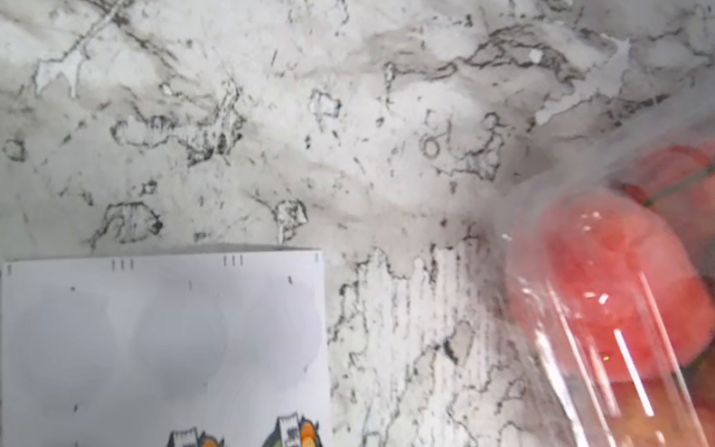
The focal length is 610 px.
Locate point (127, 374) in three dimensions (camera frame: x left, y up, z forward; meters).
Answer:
(0.047, -0.030, 0.119)

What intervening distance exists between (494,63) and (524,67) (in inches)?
0.42

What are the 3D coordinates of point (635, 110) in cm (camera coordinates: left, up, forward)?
(-8.0, 3.3, 20.9)

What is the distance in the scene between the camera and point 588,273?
14.4 centimetres

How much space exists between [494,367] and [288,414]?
6.0 cm

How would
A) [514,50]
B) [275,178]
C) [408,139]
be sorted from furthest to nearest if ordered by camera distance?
[514,50], [408,139], [275,178]

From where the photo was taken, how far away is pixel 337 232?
150mm

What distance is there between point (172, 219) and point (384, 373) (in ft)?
0.207

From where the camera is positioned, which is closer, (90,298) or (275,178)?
(90,298)

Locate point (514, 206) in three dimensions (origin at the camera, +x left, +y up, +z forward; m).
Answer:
(-0.040, 0.005, 0.180)

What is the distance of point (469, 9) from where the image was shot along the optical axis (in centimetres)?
17.8

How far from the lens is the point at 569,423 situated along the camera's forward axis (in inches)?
7.30

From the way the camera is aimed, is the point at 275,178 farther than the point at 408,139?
No

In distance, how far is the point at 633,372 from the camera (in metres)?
0.149

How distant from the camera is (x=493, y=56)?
0.181 meters

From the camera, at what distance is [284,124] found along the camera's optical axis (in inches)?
5.67

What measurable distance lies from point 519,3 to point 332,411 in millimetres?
120

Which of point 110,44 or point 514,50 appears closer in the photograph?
point 110,44

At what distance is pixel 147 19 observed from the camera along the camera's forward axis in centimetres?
12.7

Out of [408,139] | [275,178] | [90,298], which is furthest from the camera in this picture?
[408,139]

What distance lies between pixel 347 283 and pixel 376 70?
5.1 cm

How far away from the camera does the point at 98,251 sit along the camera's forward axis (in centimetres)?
11.8

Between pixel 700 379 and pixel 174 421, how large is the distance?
110mm
